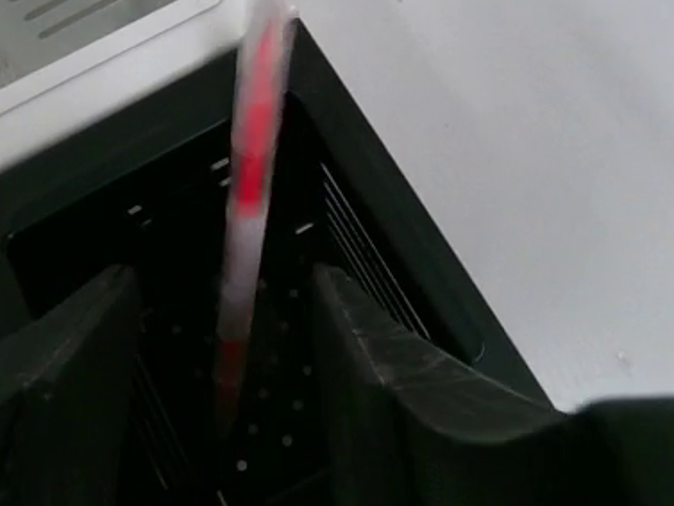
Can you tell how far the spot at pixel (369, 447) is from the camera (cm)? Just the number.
8.3

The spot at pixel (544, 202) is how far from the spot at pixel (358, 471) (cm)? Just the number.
21.5

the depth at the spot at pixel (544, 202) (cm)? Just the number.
28.5

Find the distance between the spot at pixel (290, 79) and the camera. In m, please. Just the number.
0.158

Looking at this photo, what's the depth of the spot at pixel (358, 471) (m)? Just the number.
0.092

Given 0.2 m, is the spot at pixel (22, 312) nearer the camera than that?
yes

